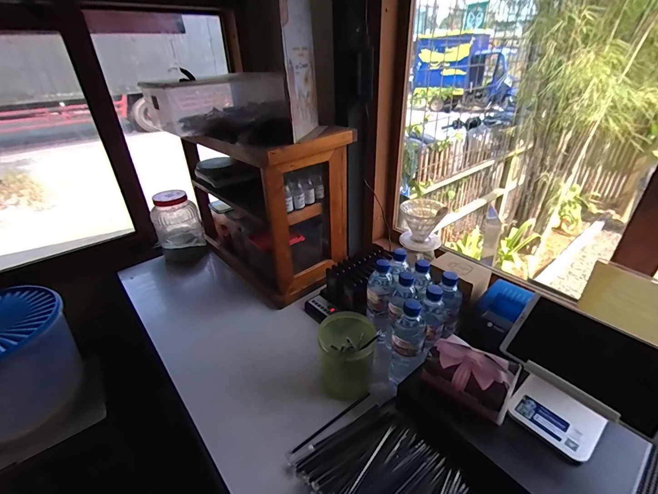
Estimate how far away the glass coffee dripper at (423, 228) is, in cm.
82.8
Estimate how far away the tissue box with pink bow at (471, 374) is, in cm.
56.6
